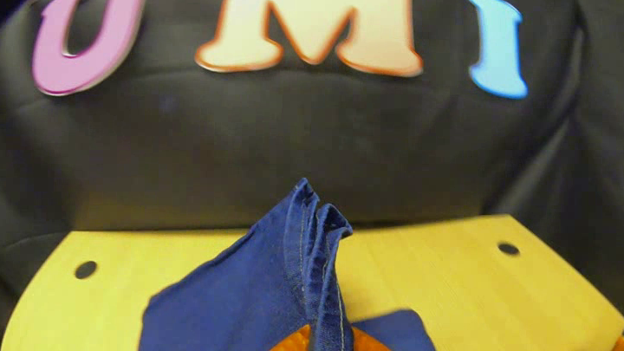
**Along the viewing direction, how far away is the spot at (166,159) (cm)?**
39.3 cm

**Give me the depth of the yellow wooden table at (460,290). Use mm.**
331 mm

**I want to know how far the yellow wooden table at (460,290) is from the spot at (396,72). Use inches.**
15.1 in

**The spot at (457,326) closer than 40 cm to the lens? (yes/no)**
yes

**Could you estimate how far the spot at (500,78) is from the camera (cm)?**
38.1 cm

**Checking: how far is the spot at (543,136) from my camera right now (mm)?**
452 mm

